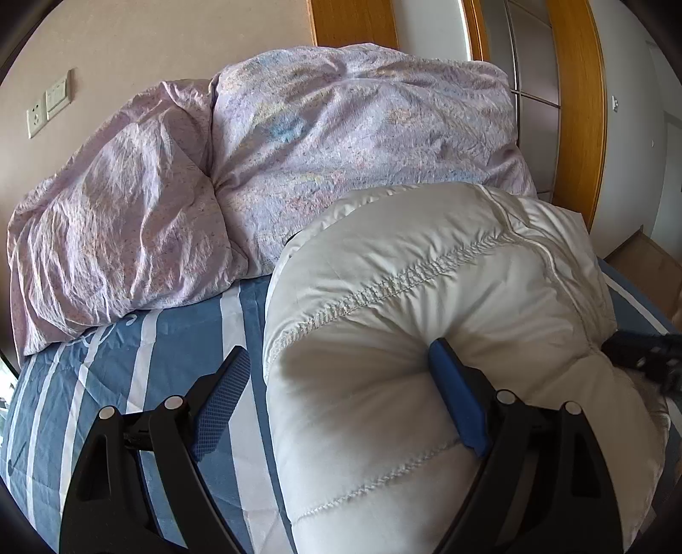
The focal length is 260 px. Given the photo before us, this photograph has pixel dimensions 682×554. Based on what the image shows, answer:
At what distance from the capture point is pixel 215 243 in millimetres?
312

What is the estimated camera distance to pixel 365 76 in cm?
30.2

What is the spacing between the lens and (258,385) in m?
0.218

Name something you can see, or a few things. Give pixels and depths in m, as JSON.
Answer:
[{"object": "puffy white quilted jacket", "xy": [426, 298], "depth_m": 0.117}, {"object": "crumpled lilac duvet", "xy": [299, 148], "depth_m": 0.331}, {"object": "blue-and-white striped bed", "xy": [128, 362], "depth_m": 0.240}]

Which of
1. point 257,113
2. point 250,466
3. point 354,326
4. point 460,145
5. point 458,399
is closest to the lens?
point 458,399

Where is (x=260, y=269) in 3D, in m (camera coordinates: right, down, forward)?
(-0.111, -0.008, 0.352)

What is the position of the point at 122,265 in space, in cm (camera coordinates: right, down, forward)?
(-29.3, -1.4, 26.3)

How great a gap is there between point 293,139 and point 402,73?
19.8 centimetres

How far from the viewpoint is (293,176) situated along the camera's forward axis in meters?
0.321

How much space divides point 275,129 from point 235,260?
0.187 m

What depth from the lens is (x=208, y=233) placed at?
1.007 ft

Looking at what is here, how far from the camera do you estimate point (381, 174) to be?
1.048 ft

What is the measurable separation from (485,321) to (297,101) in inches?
12.92

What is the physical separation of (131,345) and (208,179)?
0.269 meters

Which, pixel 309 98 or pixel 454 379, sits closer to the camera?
pixel 454 379

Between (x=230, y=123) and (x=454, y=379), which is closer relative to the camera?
(x=454, y=379)

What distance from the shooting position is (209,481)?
0.454ft

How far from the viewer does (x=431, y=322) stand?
0.375ft
